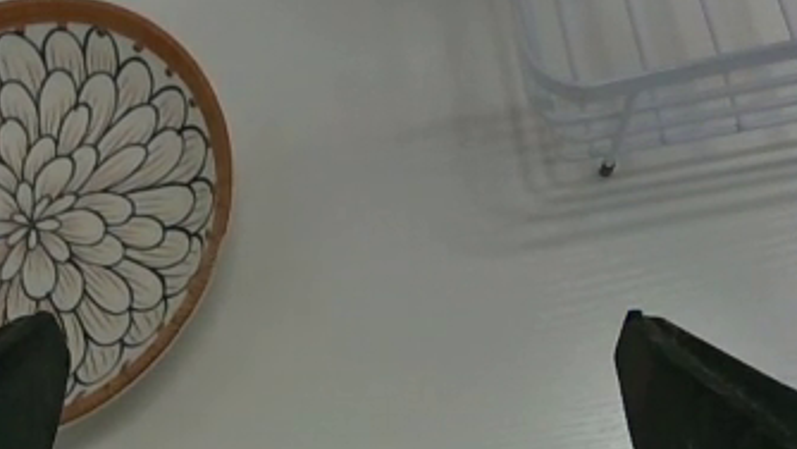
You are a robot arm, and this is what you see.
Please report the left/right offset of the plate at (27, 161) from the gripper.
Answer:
left: 15.4 cm
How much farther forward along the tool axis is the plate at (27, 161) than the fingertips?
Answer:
21.8 cm
